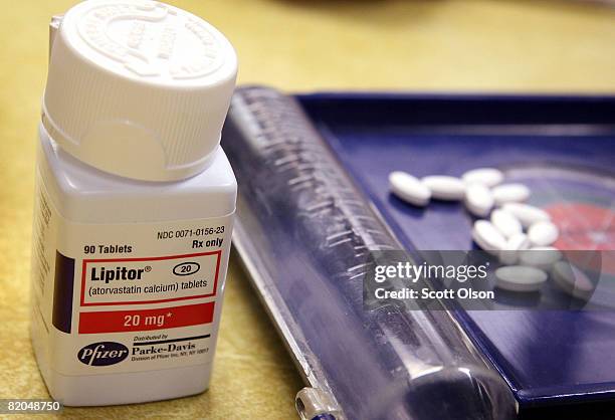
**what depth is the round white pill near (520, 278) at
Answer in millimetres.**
It's 358 millimetres away.

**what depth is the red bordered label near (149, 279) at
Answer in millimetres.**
It's 303 millimetres away.

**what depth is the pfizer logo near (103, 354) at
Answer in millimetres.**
It's 307 millimetres away.

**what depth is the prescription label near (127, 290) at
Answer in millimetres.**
It's 302 millimetres away.

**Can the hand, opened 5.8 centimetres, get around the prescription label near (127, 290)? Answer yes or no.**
Yes

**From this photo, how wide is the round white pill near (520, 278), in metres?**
I'd say 0.006 metres.

